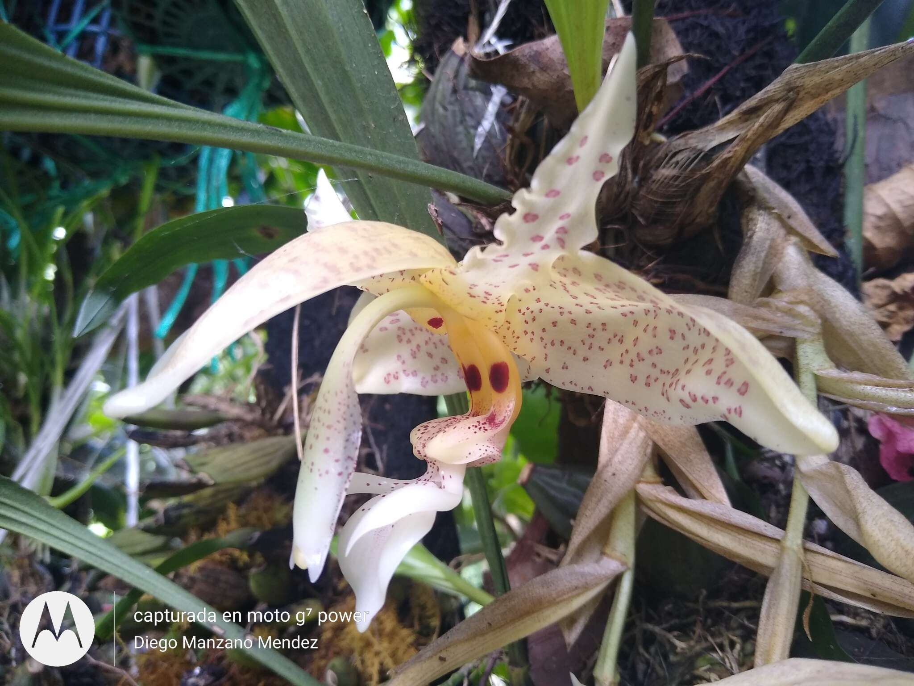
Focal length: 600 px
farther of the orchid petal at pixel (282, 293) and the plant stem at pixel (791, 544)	the plant stem
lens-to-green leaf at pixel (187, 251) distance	0.209m
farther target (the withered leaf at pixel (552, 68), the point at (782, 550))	the withered leaf at pixel (552, 68)
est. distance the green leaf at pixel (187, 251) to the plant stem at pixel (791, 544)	0.202m
